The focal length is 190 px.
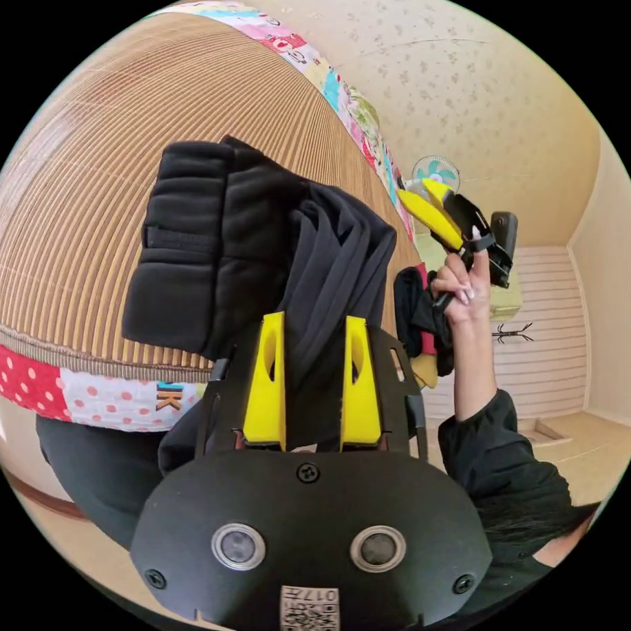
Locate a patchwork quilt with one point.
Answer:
(73,391)

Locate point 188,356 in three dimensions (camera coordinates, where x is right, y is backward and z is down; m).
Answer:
(-0.106, -0.141, 0.033)

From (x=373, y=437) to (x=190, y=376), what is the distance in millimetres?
153

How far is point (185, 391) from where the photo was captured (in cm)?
14.1

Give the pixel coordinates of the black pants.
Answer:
(252, 246)

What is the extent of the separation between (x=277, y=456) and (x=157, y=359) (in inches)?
5.27

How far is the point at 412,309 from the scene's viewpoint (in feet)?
2.15

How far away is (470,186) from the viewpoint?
1123 millimetres

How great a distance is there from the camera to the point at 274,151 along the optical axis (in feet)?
0.80

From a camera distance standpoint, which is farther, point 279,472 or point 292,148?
point 292,148

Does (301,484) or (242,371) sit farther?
(242,371)

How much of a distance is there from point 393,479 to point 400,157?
1.71 meters

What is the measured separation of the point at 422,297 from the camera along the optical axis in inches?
25.27

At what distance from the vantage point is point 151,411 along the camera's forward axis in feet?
0.40

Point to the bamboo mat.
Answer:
[122,212]

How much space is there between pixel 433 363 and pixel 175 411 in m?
0.92

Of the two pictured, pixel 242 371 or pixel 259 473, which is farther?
pixel 242 371

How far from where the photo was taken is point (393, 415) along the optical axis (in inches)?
2.62

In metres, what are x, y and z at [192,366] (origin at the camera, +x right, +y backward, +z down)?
(-0.105, -0.143, 0.042)

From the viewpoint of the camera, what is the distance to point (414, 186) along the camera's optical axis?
113.8 centimetres
